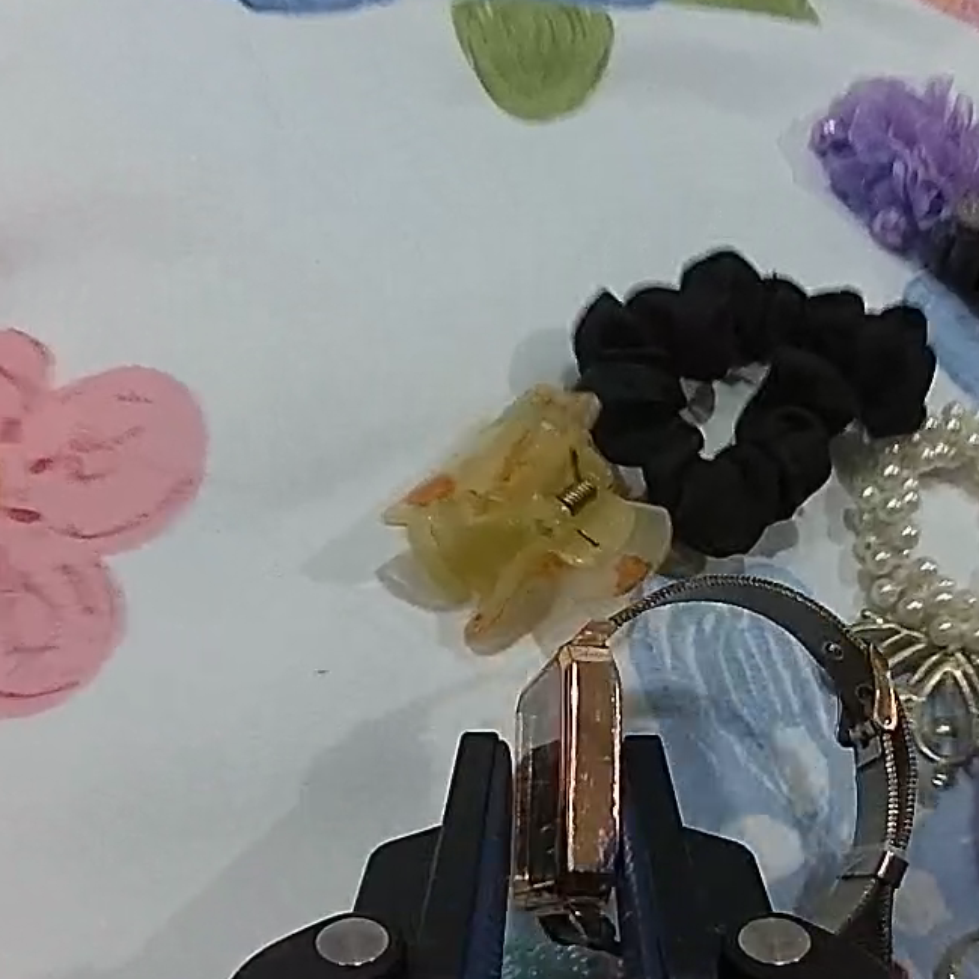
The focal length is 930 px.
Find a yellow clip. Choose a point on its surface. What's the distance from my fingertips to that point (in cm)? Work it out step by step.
Where the fingertips would meet: pixel (555, 770), depth ≈ 13.1 cm
Yellow clip: pixel (518, 526), depth ≈ 14.6 cm
Forward = object depth − fingertip depth = 14.6 − 13.1 = 1.5 cm
Right of the fingertips ≈ -0.6 cm
Down from the fingertips ≈ -3.5 cm
Total distance = √(forward² + right² + down²) = √(1.5² + (-0.6)² + (-3.5)²) = 3.9 cm
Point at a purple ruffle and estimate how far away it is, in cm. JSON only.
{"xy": [918, 164], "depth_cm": 24.3}
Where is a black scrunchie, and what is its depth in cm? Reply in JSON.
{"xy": [752, 398], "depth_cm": 18.1}
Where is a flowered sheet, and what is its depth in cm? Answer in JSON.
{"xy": [240, 172], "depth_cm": 19.2}
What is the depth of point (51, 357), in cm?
16.0
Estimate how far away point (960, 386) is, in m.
0.216
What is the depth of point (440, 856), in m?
0.093
